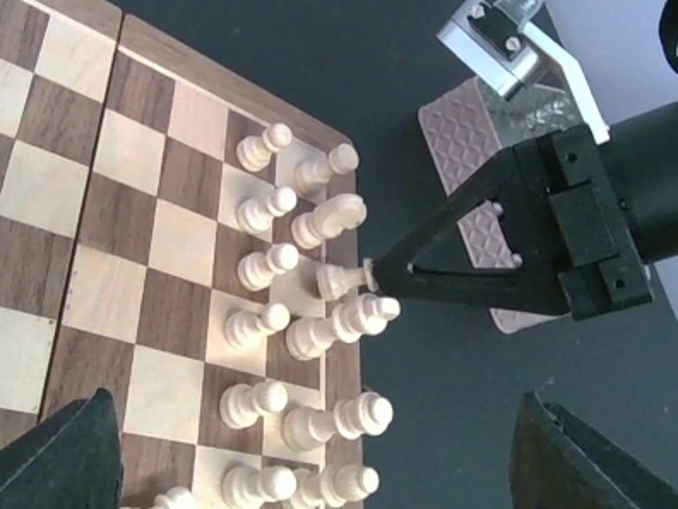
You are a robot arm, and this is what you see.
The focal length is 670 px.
[request] Is the point at (454, 141) more in the foreground than the point at (74, 240)?
[reply] nope
[request] Which has the lower depth value, the point at (552, 45) or the point at (512, 364)?
[reply] the point at (552, 45)
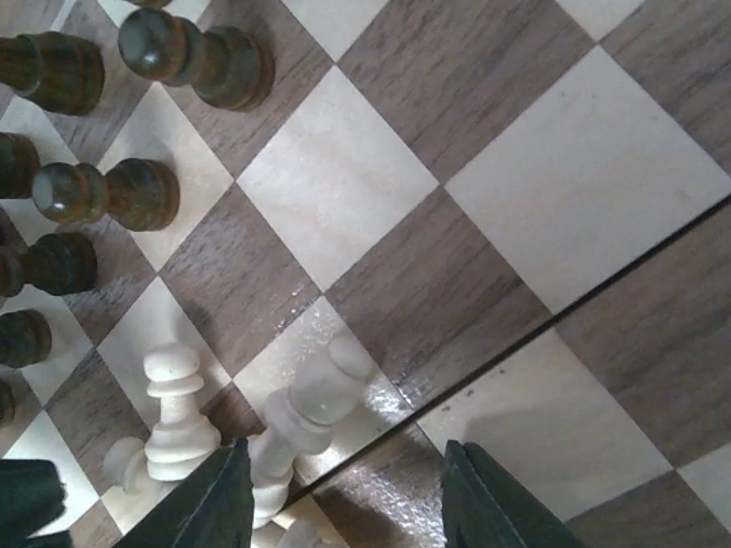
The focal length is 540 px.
[request] Is the point at (675, 96) more in the foreground than the point at (152, 221)?
[reply] yep
[request] Which has the lower depth value, the point at (439, 524) or the point at (26, 349)?
[reply] the point at (439, 524)
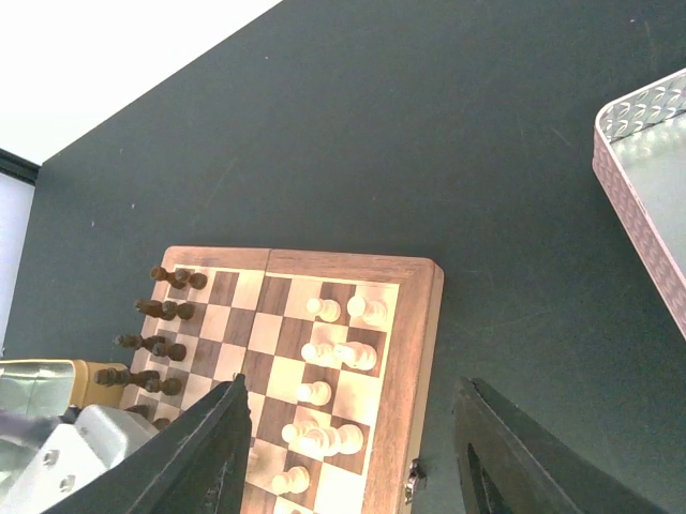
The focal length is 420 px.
[request] Is the point at (489, 111) more in the foreground than the point at (625, 277)?
[reply] nope
[request] Which has the lower depth value, the point at (501, 196) or the point at (204, 337)?
[reply] the point at (501, 196)
